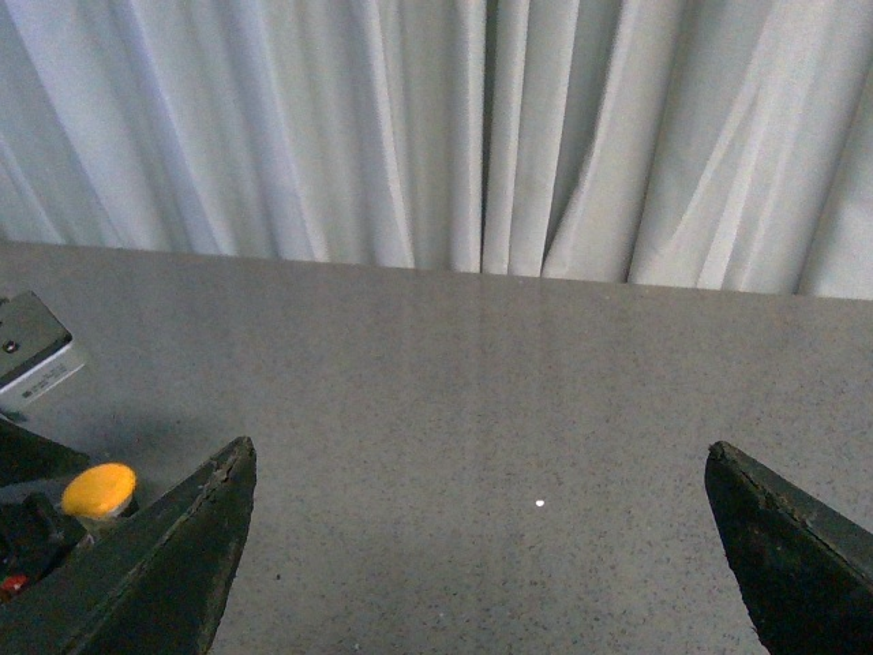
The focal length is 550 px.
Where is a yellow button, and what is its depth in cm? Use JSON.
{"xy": [104, 487], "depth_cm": 31.1}
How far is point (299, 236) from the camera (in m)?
0.725
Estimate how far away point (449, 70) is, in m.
0.568
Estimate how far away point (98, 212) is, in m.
0.765
